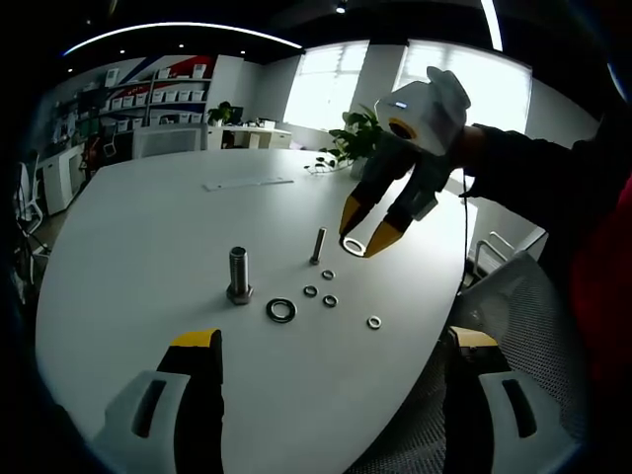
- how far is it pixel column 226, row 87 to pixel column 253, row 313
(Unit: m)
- Around 5.287 meters, point to point.
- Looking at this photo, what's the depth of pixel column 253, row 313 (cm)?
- Estimated at 21.7 centimeters.
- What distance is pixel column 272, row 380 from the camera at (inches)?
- 6.1 inches from the camera.
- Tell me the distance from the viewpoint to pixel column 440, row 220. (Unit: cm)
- It's about 75.6 centimeters away.
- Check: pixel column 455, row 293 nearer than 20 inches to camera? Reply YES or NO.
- YES
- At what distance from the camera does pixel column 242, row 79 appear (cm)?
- About 353.6 centimeters.
